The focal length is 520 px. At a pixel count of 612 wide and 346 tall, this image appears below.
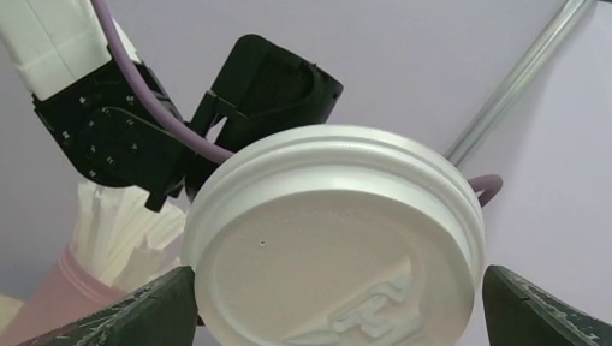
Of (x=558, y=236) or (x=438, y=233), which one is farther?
(x=558, y=236)

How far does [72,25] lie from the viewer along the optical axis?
0.993 feet

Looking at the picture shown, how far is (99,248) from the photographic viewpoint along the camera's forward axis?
0.54 m

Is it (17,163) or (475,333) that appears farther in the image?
(475,333)

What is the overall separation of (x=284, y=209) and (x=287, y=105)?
189mm

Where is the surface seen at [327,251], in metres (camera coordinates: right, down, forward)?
(0.006, 0.021, 0.138)

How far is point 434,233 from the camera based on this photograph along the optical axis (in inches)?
5.11

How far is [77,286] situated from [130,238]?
6.9 cm

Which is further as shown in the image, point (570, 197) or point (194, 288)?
point (570, 197)

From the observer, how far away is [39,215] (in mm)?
732

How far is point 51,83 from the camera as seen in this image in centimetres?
30.4

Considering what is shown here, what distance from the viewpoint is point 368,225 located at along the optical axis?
13.2 centimetres

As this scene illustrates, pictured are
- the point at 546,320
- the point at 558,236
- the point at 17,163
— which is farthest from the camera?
the point at 558,236

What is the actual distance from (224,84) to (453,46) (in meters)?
0.66

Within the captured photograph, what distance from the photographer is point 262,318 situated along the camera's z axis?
0.492 feet

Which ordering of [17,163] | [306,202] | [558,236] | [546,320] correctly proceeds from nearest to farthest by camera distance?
[546,320] → [306,202] → [17,163] → [558,236]

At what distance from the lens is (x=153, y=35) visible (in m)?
0.69

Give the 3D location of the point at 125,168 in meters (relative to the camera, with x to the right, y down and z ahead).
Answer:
(-0.101, -0.002, 0.306)

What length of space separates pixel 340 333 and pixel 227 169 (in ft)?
0.19

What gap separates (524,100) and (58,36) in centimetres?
84.9

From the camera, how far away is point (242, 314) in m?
0.15

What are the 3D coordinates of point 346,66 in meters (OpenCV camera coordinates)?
(0.066, -0.164, 0.823)

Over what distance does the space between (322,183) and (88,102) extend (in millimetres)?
220
